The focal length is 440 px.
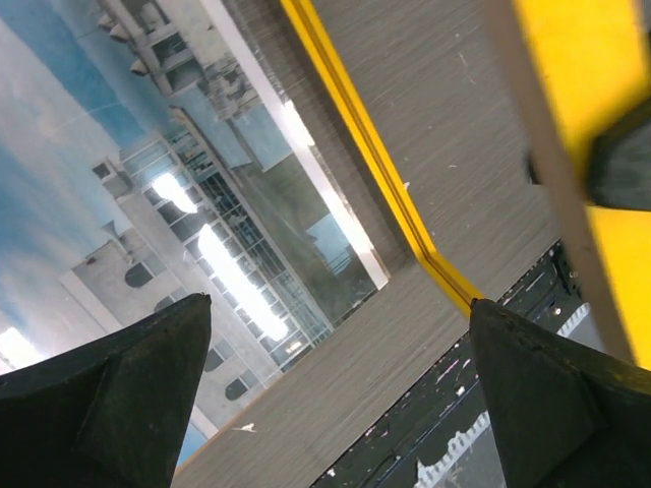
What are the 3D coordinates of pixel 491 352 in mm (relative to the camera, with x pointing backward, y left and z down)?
(-122, -47, 31)

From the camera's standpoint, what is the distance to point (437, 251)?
479 mm

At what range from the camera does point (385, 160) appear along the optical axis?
0.42m

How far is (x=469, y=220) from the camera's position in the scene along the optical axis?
0.49 m

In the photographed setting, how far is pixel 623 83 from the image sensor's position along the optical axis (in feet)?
0.27

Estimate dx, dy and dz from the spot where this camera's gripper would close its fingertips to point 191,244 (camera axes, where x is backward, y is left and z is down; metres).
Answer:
(-0.216, 0.114, -0.018)

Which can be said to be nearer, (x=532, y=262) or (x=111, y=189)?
(x=111, y=189)

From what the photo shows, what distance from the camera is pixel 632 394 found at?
0.06 metres

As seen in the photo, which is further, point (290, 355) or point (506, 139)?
point (506, 139)

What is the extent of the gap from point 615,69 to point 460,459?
0.55m

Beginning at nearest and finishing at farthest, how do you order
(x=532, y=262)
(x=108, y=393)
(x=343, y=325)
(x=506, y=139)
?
(x=108, y=393) → (x=343, y=325) → (x=506, y=139) → (x=532, y=262)

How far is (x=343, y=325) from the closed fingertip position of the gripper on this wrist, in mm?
297

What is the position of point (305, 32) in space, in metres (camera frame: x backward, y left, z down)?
(-0.372, 0.016, -0.179)

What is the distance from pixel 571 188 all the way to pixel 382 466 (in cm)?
46.6

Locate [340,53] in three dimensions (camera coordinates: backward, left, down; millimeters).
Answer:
(-406, -14, -176)

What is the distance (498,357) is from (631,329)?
32 millimetres

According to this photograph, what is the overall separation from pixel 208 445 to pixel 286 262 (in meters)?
0.18

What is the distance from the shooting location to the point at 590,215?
8.9 cm

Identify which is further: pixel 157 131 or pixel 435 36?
pixel 435 36

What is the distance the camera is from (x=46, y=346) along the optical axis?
331 millimetres

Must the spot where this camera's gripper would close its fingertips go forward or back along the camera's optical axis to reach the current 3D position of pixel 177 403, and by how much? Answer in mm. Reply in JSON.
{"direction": "back", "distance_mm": 28}

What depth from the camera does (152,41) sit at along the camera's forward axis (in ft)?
1.10

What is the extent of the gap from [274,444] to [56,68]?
0.36 m

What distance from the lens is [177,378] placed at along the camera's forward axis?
12.1 centimetres

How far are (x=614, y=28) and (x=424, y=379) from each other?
458mm

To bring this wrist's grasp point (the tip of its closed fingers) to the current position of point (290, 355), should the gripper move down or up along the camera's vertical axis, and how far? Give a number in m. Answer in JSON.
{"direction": "down", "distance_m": 0.085}

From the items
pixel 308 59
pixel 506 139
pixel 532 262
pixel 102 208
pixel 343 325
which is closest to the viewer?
pixel 102 208
